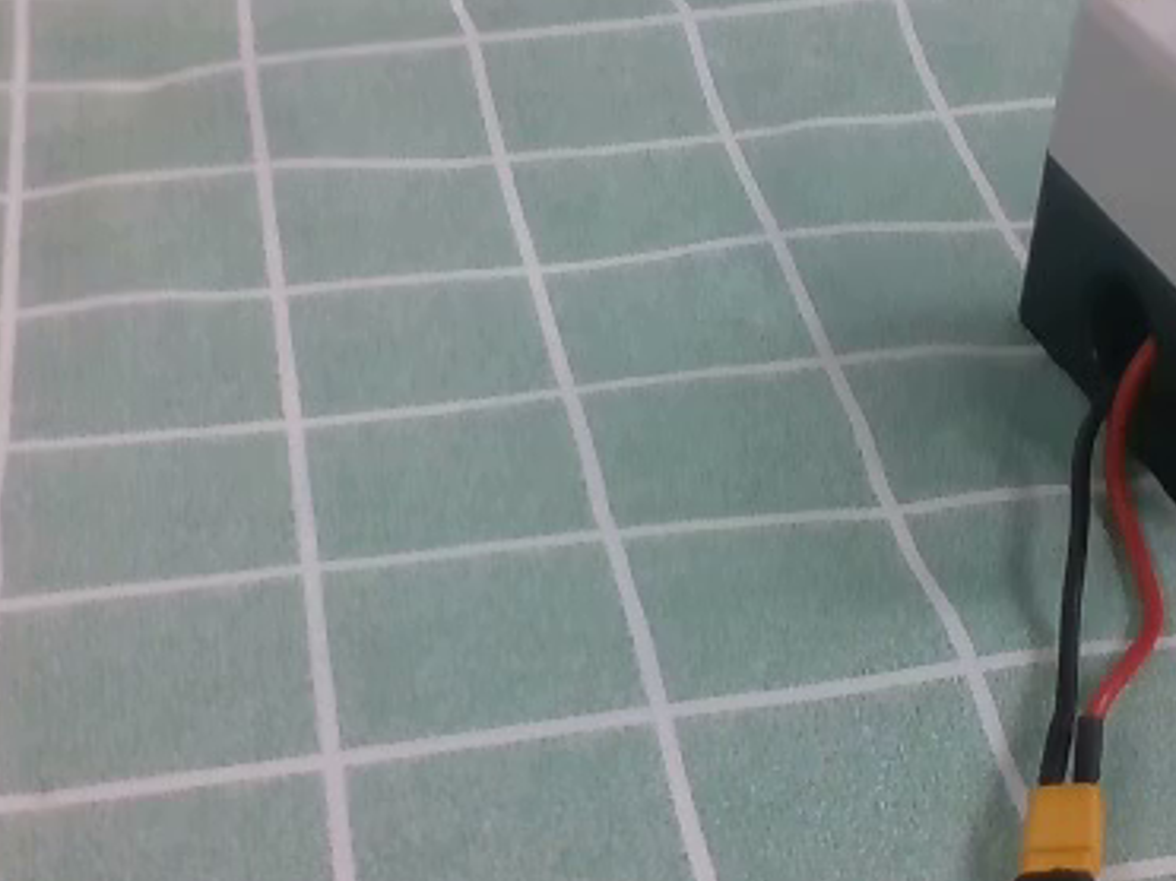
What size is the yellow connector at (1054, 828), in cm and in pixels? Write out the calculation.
Actual size ≈ 1.0 cm
Endpoints: (1026, 827), (1102, 830)
Size in pixels = √((1102 - 1026)² + (830 - 827)²) = 76 px
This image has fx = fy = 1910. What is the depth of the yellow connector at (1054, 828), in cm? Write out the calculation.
Depth = focal length · actual size / size in pixels = 1910 · 1.0 / 76 = 25.1 cm
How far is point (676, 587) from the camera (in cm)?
30.3
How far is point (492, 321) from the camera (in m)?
0.352
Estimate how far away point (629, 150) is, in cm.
39.5
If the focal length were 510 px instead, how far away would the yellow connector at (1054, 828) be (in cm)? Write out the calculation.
Depth = focal length · actual size / size in pixels = 510 · 1.0 / 76 = 6.7 cm
